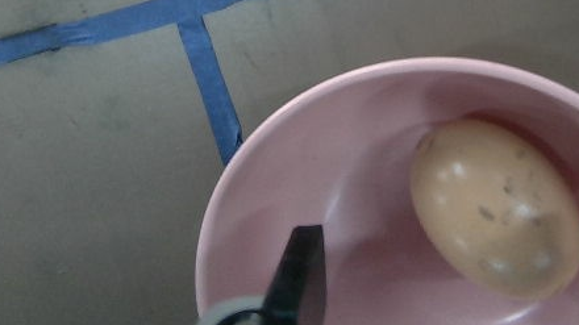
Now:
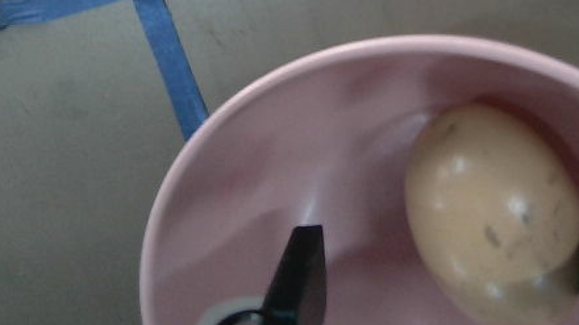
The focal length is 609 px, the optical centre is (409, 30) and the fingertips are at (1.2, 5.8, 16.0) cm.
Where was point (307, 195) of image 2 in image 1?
[329, 197]
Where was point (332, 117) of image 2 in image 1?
[351, 130]
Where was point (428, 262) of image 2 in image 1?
[437, 245]
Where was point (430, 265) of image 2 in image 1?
[439, 247]
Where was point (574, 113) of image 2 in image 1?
[558, 123]
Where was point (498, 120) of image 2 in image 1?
[492, 131]
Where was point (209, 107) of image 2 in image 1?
[242, 119]
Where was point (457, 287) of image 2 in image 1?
[463, 263]
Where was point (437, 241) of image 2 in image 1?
[443, 229]
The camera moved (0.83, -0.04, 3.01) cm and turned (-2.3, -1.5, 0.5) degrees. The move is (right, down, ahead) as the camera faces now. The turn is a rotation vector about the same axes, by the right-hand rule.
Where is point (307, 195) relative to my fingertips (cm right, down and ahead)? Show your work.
Match in image 1: (329, 197)
Lens distortion: small
With the camera's turn undone = (329, 197) rotated by (2.3, 1.5, -0.5) degrees = (347, 171)
Shift in x = 347 - 307 = 40 px
Pixels from centre = 347 - 409 = -62 px
Depth = (focal length * move right - pixels from centre * move ahead) / shift = (609 * 0.83 - (-62) * 3.01) / 40 = (505.47 - (-186.62)) / 40 = 692.09 / 40 = 17.3 cm
Right of the camera = (x - centre x) * depth / focal length = (307 - 409) * 17.3 / 609 = -2.9 cm
Down from the camera = (y - centre y) * depth / focal length = (195 - 30) * 17.3 / 609 = 4.7 cm
From the fingertips = (right, down, depth) - fingertips = (-2.9, 4.7, 17.3) - (1.2, 5.8, 16.0) = (-4.1, -1.1, 1.3) cm
Between the fingers? maybe
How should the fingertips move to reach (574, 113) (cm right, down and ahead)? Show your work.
Match in image 1: (558, 123)
Lens distortion: small
With the camera's turn undone = (558, 123) rotated by (2.3, 1.5, -0.5) degrees = (575, 97)
Shift in y = 97 - 113 = -16 px
Pixels from centre = 97 - 30 = 67 px
Depth = (focal length * move down - pixels from centre * move ahead) / shift = (609 * (-0.04) - 67 * 3.01) / (-16) = (-24.36 - 201.67) / (-16) = -226.03 / (-16) = 14.1 cm
Right of the camera = (x - centre x) * depth / focal length = (574 - 409) * 14.1 / 609 = 3.8 cm
Down from the camera = (y - centre y) * depth / focal length = (113 - 30) * 14.1 / 609 = 1.9 cm
From the fingertips = (right, down, depth) - fingertips = (3.8, 1.9, 14.1) - (1.2, 5.8, 16.0) = (2.6, -3.9, -1.9) cm
Between the fingers? no
